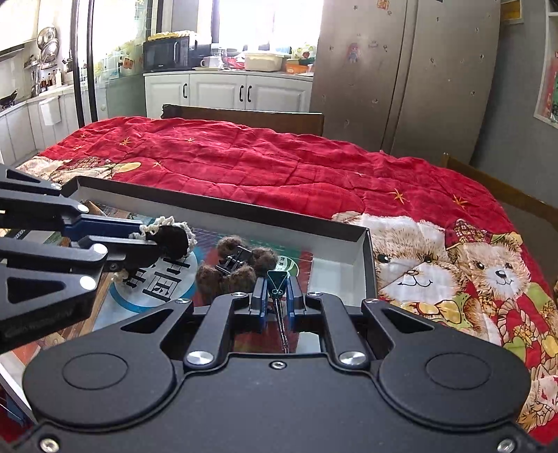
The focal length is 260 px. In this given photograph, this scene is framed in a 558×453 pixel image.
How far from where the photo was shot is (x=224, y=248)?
6.93 inches

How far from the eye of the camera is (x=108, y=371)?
4.2 cm

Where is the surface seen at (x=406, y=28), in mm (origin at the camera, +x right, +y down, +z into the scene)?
(600, -886, 851)

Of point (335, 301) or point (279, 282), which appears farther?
point (279, 282)

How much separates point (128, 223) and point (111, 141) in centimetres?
38.7

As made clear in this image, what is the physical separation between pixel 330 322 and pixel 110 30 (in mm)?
2300

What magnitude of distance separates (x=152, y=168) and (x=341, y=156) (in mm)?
299

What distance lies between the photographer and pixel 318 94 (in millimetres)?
1165

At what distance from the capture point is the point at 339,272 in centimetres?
20.8

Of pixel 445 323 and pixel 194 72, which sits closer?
pixel 445 323

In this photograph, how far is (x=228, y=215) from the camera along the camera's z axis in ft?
0.735

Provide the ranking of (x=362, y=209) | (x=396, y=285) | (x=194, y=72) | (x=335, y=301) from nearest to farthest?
(x=335, y=301)
(x=396, y=285)
(x=362, y=209)
(x=194, y=72)

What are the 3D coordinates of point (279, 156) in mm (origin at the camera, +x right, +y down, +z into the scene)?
(3, -97, 395)

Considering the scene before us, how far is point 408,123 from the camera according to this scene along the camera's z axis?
1106 mm

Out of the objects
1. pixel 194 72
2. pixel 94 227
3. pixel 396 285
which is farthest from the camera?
pixel 194 72

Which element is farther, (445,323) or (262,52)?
(262,52)

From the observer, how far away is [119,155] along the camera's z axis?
37.5cm

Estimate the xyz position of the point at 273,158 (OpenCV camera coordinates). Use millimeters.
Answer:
(-6, -90, 379)

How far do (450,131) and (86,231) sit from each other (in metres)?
1.432

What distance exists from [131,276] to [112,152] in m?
0.312

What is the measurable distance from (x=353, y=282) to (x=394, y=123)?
118.8cm

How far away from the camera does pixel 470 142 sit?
1.042m

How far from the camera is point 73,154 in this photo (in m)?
0.378
